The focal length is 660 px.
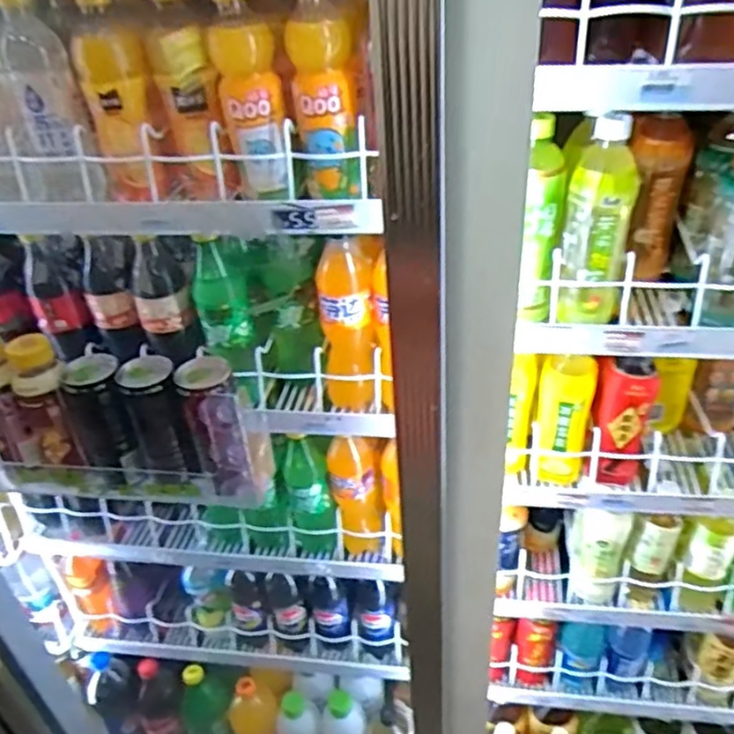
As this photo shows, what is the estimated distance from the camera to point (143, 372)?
70.3cm

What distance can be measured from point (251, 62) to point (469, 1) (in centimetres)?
27.2

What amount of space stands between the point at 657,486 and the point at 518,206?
1.690 ft

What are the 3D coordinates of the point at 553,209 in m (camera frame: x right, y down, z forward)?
(0.187, -0.157, 0.656)

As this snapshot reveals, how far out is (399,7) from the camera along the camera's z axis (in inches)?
15.07

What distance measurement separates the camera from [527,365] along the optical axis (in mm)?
786

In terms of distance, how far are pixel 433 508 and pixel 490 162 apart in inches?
12.78

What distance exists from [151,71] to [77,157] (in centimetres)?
12.3

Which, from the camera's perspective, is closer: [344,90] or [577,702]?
[344,90]

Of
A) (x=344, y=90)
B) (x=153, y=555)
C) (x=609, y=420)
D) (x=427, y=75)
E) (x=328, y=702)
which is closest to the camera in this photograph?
(x=427, y=75)

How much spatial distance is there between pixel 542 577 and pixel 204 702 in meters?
0.699

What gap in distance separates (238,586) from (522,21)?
958mm

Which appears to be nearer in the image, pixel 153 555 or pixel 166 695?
pixel 153 555

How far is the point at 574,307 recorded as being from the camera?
707 millimetres

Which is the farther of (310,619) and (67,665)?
(67,665)

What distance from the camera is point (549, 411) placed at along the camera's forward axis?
79.8cm

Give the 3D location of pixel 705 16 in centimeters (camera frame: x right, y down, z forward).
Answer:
(29.2, -30.2, 56.3)

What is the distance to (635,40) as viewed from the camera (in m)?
0.640

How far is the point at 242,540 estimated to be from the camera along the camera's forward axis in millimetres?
1045

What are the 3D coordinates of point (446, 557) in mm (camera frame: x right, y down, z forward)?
(84, 200, 692)

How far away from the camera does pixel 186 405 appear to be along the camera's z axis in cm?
67.3

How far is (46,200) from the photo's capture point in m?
0.771

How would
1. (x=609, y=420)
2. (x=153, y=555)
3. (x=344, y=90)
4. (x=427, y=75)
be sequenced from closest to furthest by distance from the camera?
(x=427, y=75) → (x=344, y=90) → (x=609, y=420) → (x=153, y=555)
